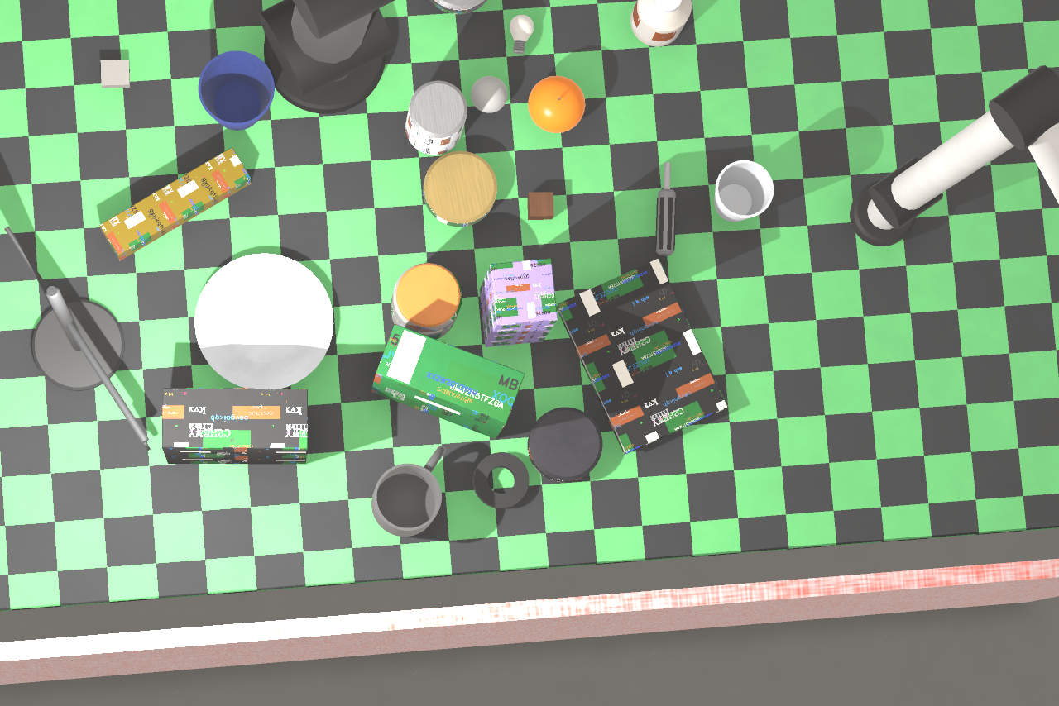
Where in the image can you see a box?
(235, 426)

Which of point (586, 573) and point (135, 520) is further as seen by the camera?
point (586, 573)

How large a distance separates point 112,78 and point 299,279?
0.318 metres

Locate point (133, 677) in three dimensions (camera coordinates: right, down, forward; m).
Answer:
(-0.534, 0.438, 4.634)

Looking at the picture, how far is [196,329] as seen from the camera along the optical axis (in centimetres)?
394.2

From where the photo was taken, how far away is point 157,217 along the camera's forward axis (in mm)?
3928

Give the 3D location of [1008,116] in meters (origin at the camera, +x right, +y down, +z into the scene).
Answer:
(0.453, -0.223, 3.249)

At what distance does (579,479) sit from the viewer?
156.33 inches

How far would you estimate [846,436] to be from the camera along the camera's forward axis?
13.144 feet

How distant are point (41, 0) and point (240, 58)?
261mm

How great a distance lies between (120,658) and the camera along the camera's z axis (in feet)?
12.767

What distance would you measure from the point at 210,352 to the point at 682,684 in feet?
3.422

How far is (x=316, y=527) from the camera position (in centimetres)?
394.9

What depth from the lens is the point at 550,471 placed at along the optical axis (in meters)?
3.941

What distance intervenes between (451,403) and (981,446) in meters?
0.658

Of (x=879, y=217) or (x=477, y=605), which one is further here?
(x=879, y=217)

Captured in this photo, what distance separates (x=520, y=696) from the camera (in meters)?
4.669

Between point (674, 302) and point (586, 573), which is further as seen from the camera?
point (586, 573)
